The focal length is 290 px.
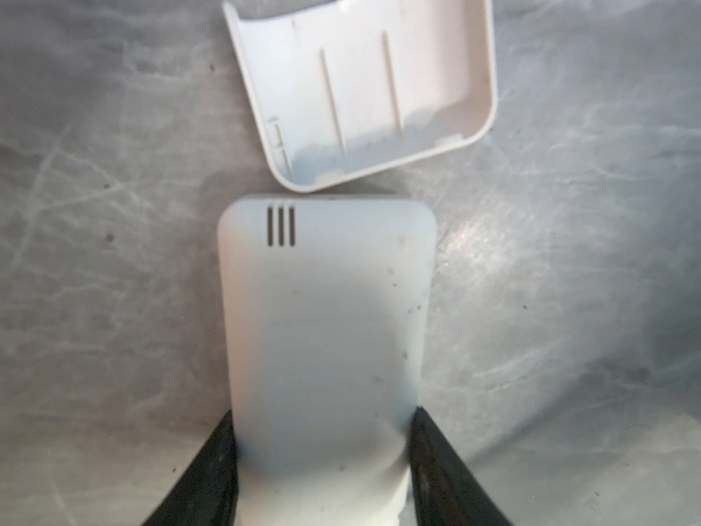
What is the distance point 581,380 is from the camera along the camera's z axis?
0.399ft

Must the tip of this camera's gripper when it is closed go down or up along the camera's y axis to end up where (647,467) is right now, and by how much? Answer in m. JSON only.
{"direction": "down", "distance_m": 0.037}

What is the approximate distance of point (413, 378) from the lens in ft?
0.275

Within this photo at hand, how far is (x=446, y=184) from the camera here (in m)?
0.088

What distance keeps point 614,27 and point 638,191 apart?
1.83 inches

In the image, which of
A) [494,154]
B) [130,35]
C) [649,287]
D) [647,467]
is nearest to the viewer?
[130,35]

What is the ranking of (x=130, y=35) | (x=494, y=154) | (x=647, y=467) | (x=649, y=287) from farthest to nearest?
(x=647, y=467) > (x=649, y=287) > (x=494, y=154) > (x=130, y=35)

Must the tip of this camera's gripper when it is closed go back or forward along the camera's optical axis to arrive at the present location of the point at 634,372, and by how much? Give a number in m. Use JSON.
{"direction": "forward", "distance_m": 0.032}

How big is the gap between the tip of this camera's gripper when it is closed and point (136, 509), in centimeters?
7.2

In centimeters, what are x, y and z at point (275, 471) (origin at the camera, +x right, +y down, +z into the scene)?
(-2.1, 5.4, 8.1)

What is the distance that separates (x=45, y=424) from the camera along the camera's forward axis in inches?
3.21

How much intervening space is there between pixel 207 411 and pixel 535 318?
0.114 m

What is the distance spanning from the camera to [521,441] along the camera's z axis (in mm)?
125

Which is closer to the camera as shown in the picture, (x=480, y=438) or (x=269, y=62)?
(x=269, y=62)

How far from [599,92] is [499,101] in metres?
0.031

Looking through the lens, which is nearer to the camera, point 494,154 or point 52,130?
point 52,130

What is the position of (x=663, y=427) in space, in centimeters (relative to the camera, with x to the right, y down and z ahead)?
(13.4, 6.6, 14.0)

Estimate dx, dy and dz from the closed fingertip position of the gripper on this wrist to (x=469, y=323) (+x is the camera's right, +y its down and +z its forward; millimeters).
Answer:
(48, -30, 9)

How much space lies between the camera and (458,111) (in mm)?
82

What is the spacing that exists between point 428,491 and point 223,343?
0.070 metres

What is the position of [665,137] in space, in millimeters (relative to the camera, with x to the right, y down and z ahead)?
(97, -36, 99)

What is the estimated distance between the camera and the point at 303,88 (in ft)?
0.236

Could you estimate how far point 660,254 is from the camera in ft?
0.367

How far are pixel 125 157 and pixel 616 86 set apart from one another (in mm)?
135

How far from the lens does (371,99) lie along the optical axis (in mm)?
76

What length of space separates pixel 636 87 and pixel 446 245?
68mm

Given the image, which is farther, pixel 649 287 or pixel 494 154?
pixel 649 287
